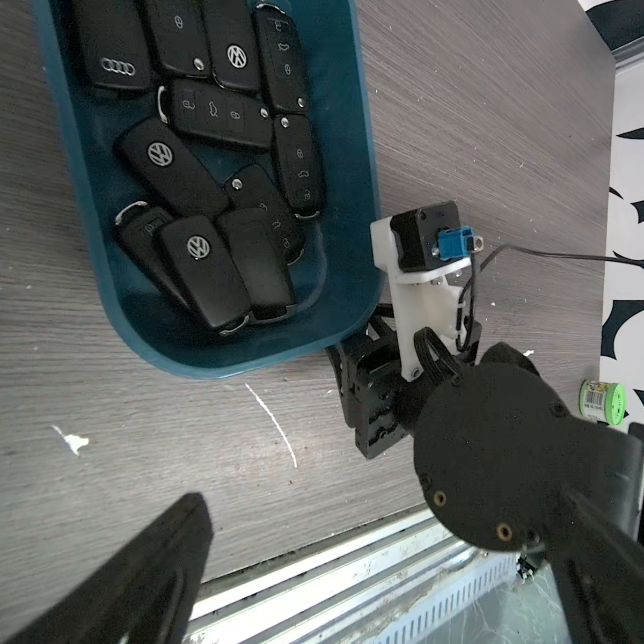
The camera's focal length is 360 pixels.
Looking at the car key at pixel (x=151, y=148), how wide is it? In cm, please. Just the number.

3.0

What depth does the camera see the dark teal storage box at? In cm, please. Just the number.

28.4

